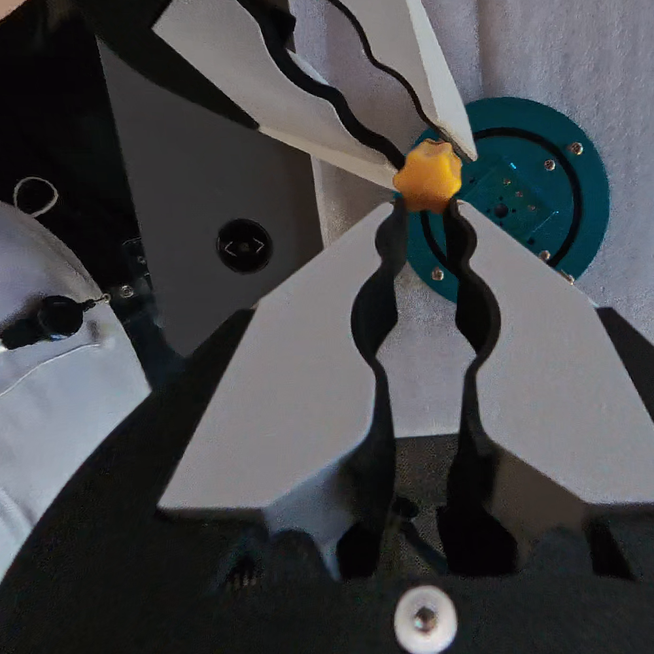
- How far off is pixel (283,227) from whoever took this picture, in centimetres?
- 33.3 cm
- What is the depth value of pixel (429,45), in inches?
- 6.0 in
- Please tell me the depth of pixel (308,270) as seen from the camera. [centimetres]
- 10.8 cm
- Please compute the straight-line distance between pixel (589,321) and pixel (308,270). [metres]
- 0.055 m
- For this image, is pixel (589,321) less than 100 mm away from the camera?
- Yes
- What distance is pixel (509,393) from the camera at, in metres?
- 0.077 m
